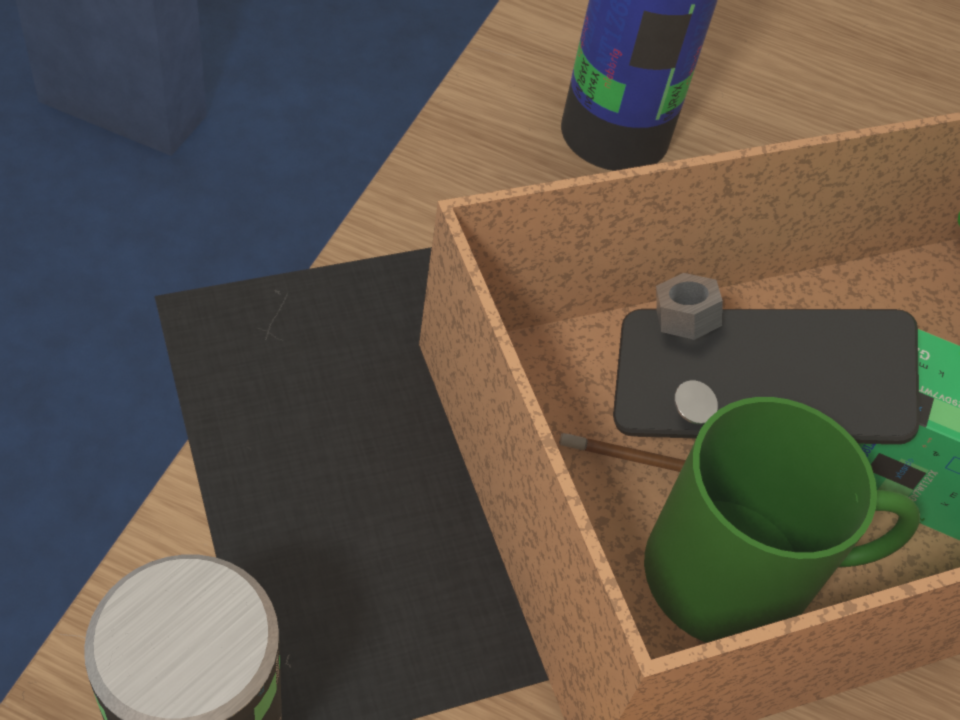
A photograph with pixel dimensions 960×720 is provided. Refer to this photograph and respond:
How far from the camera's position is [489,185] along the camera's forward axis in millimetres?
792

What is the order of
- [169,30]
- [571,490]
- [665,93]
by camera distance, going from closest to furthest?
[571,490], [665,93], [169,30]

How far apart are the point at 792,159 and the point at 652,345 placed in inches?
5.23

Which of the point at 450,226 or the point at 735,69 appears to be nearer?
the point at 450,226

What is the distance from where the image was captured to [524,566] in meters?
0.60

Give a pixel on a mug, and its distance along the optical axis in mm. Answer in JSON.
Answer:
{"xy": [776, 502], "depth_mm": 643}

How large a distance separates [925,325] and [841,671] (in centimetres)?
27.2

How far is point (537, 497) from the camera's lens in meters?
0.56

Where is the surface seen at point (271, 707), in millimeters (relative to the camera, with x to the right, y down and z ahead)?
(-86, 143, 500)

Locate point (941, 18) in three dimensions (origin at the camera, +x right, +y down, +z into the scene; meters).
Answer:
(0.364, -0.269, 0.960)

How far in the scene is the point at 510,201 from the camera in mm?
622

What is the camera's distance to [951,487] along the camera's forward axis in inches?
25.16

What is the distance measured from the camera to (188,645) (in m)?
0.47

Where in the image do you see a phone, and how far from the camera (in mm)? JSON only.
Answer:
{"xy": [777, 361], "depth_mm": 632}

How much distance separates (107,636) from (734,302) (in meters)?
0.44

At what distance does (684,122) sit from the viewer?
2.792 ft

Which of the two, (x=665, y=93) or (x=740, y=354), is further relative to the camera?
(x=665, y=93)

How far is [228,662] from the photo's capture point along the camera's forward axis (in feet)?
1.54

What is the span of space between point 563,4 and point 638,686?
0.59 m
